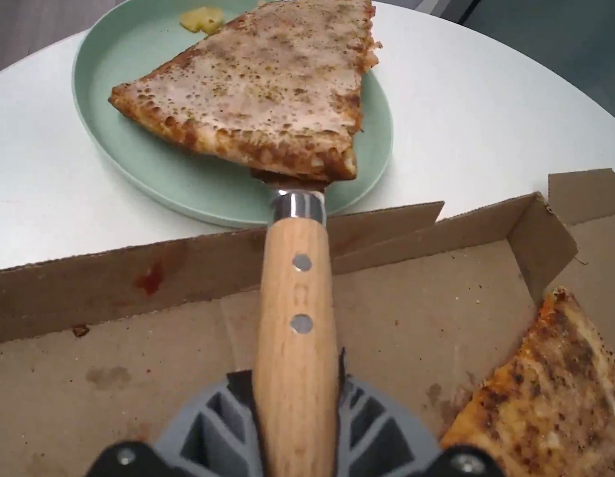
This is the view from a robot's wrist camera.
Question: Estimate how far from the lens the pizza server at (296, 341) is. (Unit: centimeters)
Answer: The pizza server at (296, 341) has a depth from the camera of 9.9 cm.

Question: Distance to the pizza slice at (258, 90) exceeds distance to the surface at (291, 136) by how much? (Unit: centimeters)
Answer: Subtracting the depth of the surface at (291, 136) from that of the pizza slice at (258, 90) gives 2.6 cm.

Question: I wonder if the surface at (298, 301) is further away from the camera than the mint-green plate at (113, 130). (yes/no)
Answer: No.

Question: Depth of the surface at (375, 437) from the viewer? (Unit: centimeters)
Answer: In this image, the depth of the surface at (375, 437) is roughly 8.1 cm.

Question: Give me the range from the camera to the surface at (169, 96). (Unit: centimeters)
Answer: In this image, the depth of the surface at (169, 96) is roughly 18.3 cm.

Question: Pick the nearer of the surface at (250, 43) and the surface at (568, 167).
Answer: Of the surface at (568, 167) and the surface at (250, 43), the one nearer the lens is the surface at (250, 43).

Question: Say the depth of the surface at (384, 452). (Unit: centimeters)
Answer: The distance between the lens and the surface at (384, 452) is 8.4 cm.

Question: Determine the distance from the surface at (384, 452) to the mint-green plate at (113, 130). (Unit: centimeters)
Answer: The mint-green plate at (113, 130) lies at a distance from the surface at (384, 452) of about 19.8 cm.

